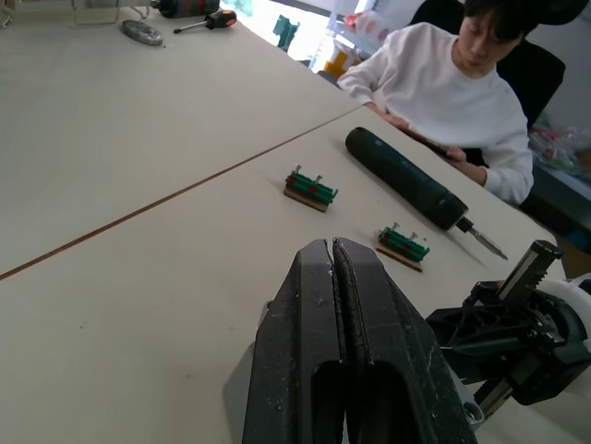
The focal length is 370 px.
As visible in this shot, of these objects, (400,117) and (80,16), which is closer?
(80,16)

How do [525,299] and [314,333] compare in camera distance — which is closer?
[314,333]

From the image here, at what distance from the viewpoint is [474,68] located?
3.017ft

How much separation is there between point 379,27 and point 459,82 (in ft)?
1.304

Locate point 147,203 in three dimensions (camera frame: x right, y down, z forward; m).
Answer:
(-0.101, -0.012, 0.250)

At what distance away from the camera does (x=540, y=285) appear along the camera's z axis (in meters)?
0.216

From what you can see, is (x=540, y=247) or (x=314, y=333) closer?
(x=314, y=333)

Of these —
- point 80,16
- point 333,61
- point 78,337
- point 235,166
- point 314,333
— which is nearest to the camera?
point 314,333

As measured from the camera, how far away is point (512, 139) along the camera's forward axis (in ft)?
3.362

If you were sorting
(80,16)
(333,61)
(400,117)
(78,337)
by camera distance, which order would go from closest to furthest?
(78,337), (80,16), (400,117), (333,61)

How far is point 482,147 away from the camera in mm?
1038

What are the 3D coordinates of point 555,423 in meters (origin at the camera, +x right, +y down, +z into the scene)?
(0.197, 0.153, 0.271)

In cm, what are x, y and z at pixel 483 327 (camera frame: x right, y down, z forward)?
(8.9, 5.1, 17.1)

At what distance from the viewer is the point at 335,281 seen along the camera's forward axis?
0.076 meters

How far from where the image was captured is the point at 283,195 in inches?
12.97

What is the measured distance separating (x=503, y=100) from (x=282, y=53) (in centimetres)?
67.5

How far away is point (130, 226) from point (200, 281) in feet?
0.190

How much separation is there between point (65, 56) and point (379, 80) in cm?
86.9

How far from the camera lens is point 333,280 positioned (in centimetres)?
7.6

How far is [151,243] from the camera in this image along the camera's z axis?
0.743 feet

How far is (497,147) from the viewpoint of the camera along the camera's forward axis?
1.029 m

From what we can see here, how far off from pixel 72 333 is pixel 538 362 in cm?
22.4

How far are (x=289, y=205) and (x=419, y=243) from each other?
0.492ft
